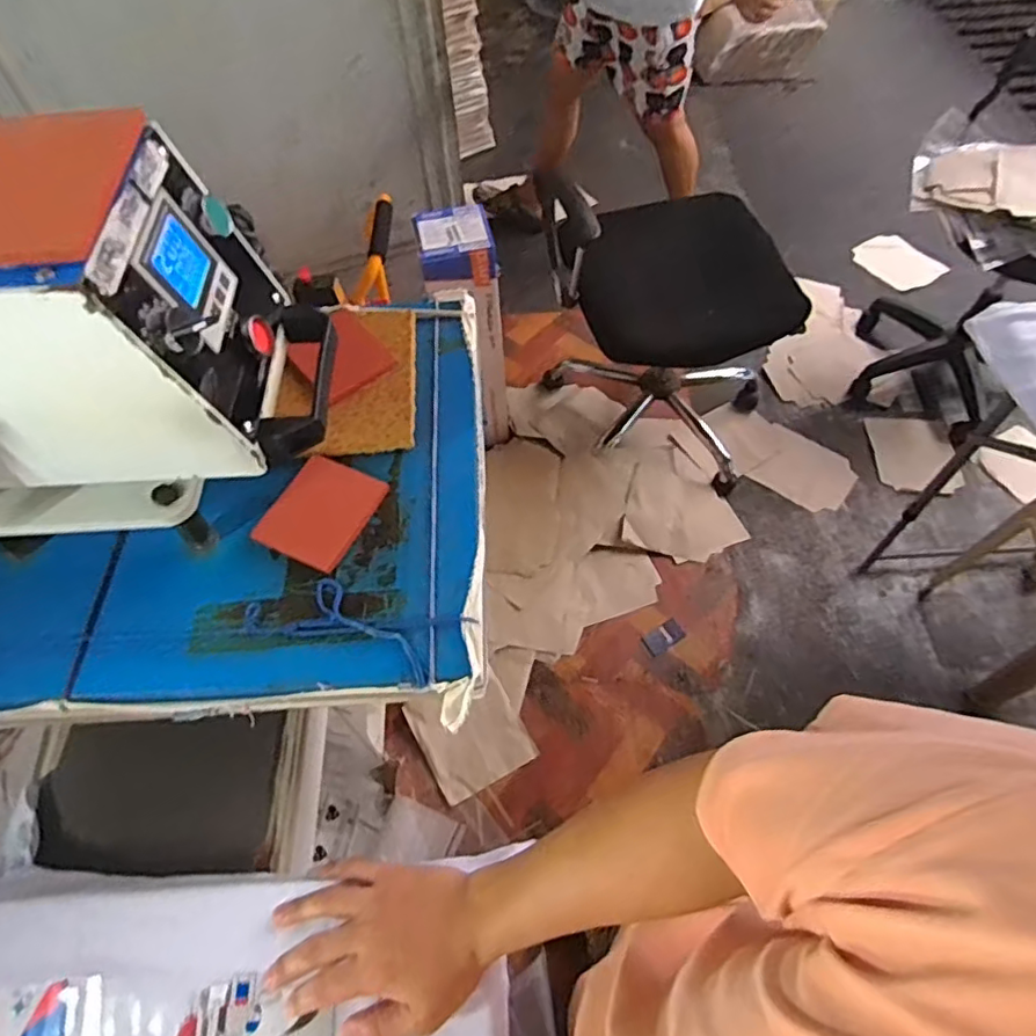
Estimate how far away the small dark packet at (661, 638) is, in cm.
154.7
